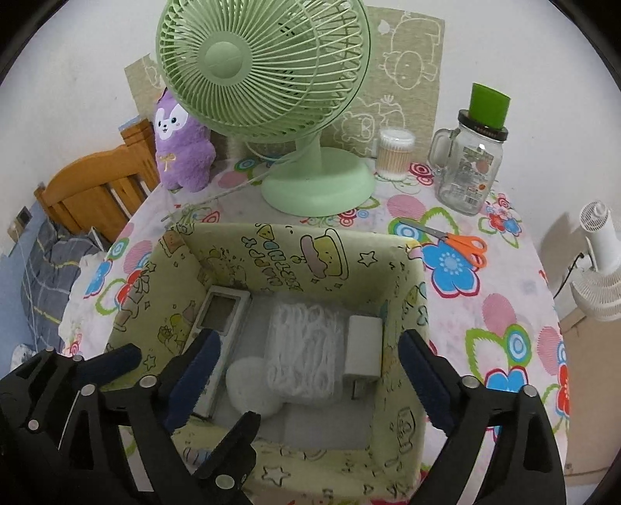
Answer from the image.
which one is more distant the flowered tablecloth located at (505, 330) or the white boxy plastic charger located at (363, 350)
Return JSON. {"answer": "flowered tablecloth"}
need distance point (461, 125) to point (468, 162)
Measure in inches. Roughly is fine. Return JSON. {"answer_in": 2}
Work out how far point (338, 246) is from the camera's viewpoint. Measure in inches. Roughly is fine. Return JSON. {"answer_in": 6}
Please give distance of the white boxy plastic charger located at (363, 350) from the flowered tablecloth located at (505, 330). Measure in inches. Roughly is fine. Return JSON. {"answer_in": 7}
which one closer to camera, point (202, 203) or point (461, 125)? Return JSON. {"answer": "point (461, 125)"}
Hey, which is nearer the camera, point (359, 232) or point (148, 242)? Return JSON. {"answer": "point (359, 232)"}
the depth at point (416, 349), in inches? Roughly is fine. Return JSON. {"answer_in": 4}
